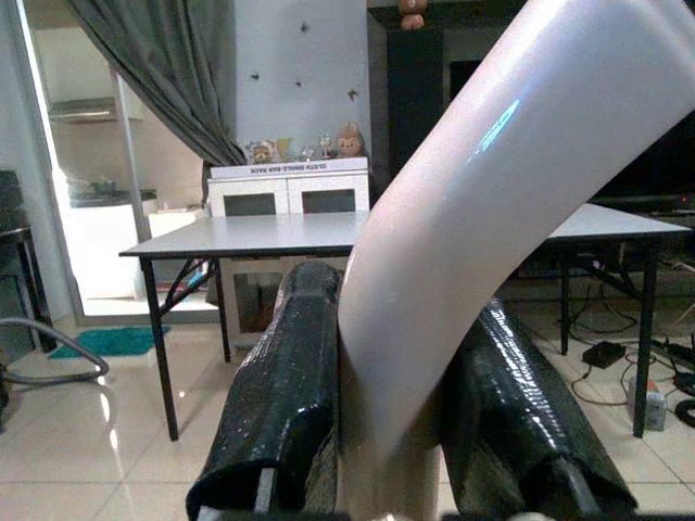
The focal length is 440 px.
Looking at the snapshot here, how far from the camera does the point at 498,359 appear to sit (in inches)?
2.39

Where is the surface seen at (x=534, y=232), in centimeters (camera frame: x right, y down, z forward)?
(2.6, -0.3, 6.2)

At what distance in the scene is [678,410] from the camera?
4.417 ft

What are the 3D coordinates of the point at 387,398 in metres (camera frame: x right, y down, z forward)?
(0.006, 0.022, 0.066)

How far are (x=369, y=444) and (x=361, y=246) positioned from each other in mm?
32

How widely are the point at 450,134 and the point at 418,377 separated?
0.115ft

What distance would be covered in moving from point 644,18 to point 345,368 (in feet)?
0.220

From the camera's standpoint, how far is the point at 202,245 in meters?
1.202

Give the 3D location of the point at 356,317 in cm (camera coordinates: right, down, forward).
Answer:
(0.1, 0.9, 6.5)

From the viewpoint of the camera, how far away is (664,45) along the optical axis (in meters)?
0.064

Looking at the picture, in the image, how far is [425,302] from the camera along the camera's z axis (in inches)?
2.39

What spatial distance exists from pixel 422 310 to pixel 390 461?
0.029m

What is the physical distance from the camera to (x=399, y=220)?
0.202 ft

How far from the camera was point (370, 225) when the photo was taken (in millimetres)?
68

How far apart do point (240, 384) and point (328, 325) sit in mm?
17

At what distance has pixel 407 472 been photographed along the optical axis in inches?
2.92

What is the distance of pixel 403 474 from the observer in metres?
0.074
